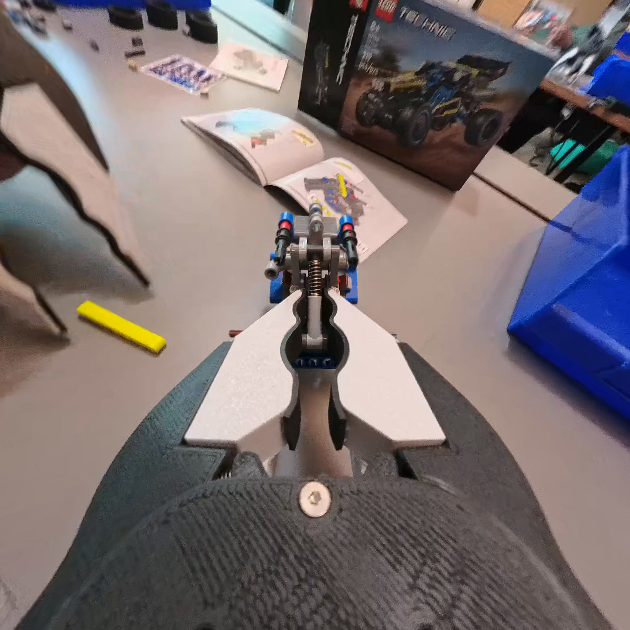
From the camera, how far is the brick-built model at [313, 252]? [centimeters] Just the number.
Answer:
13.2
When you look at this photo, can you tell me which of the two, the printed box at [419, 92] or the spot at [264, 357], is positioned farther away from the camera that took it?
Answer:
printed box at [419, 92]
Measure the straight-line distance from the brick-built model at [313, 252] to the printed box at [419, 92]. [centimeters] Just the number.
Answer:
31.4
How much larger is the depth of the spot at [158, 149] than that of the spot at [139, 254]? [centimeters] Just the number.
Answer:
10.0
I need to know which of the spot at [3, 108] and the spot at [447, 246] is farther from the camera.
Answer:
spot at [447, 246]
